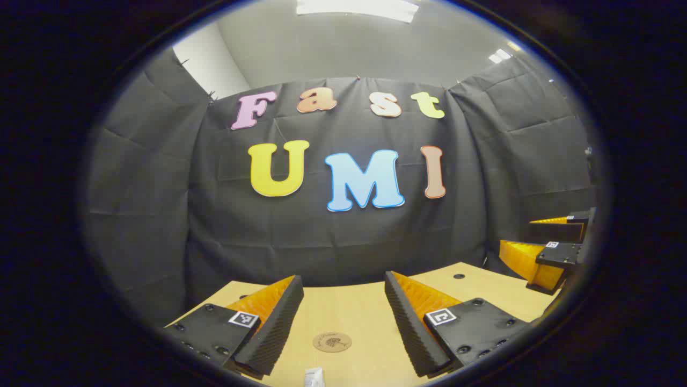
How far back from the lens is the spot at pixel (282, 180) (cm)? approx. 92.1 centimetres
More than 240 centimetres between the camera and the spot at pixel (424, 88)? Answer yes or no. no
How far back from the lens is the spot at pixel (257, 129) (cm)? approx. 93.1 centimetres
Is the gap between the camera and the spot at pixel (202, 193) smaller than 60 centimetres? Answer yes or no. no
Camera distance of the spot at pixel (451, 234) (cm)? approx. 88.5 centimetres
